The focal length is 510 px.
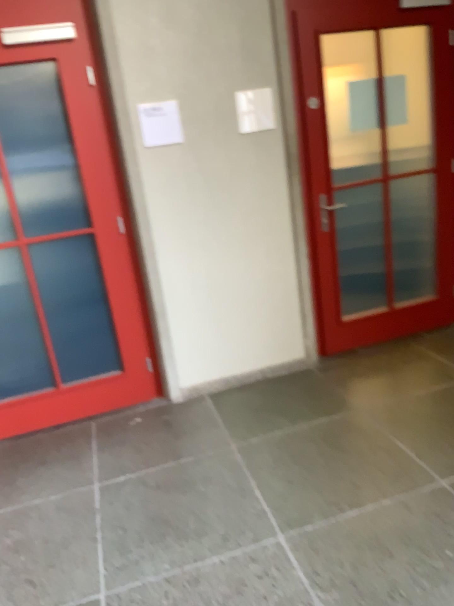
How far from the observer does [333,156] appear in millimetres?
3141

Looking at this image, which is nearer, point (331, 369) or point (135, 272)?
point (135, 272)

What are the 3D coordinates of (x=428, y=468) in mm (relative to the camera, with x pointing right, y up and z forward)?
(877, -733, 2250)

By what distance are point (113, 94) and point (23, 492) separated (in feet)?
6.68

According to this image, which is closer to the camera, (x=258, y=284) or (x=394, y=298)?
(x=258, y=284)

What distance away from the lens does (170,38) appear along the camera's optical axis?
2648mm

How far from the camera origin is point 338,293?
11.0ft

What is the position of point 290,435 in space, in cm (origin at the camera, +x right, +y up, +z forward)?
(32, -69, 264)

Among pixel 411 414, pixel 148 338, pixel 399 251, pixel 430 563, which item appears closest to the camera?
pixel 430 563

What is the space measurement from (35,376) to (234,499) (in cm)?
140

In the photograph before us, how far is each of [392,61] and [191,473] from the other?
263 cm

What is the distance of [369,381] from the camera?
121 inches

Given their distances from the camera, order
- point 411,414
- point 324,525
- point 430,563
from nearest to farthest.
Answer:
point 430,563
point 324,525
point 411,414

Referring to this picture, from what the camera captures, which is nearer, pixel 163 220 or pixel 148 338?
pixel 163 220

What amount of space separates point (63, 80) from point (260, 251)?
4.60 ft

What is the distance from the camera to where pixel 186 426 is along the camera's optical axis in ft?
9.43

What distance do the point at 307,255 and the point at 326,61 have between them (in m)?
1.13

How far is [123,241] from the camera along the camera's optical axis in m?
2.94

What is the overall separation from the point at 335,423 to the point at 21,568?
1.58 meters

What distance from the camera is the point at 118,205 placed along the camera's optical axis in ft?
9.50

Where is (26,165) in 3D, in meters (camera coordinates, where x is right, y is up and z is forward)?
(-1.05, 0.71, 2.68)

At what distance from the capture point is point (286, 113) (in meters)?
2.91

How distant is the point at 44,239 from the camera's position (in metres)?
2.79
